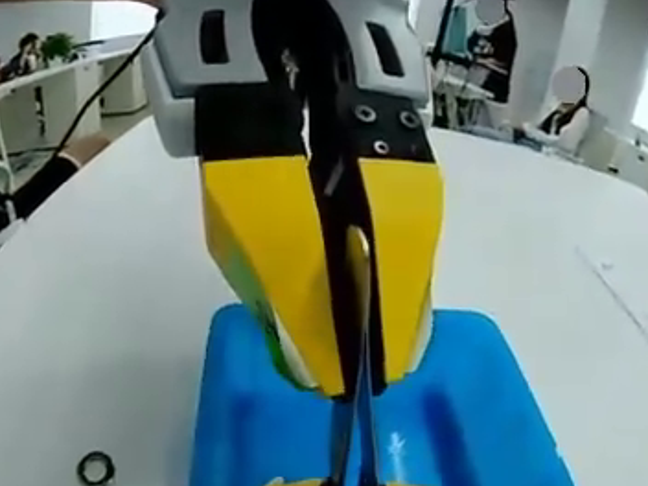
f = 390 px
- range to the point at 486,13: 1573 millimeters.
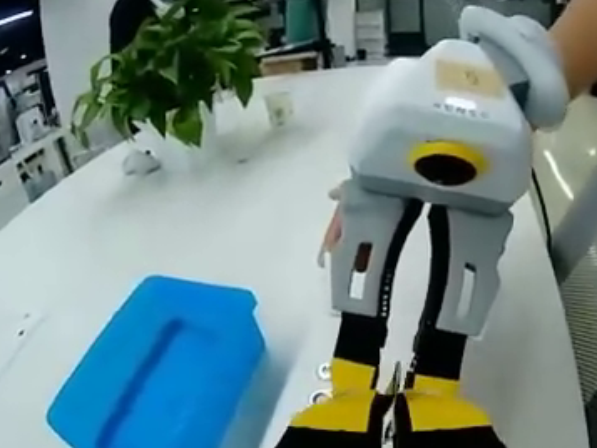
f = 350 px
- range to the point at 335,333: 274 millimeters.
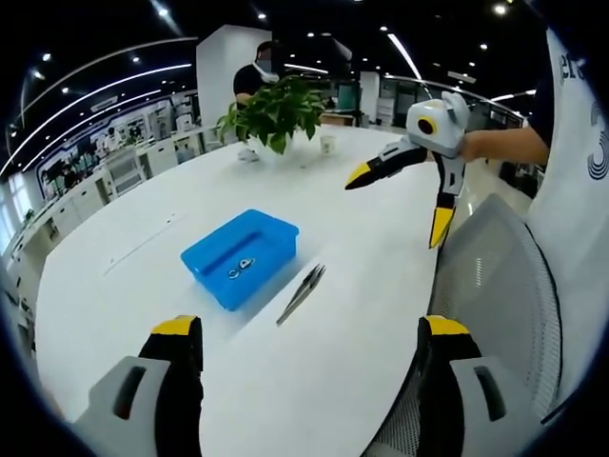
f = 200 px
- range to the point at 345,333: 227 millimeters.
